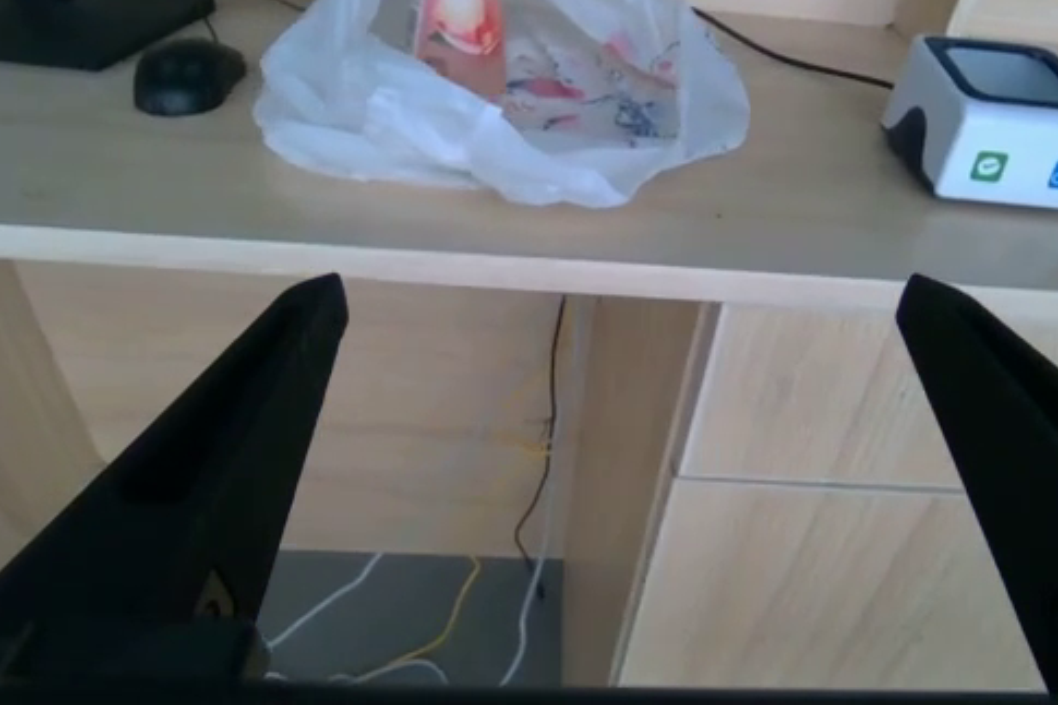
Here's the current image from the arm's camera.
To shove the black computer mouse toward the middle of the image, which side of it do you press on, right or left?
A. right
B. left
B. left

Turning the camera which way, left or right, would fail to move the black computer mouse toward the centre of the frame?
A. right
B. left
A. right

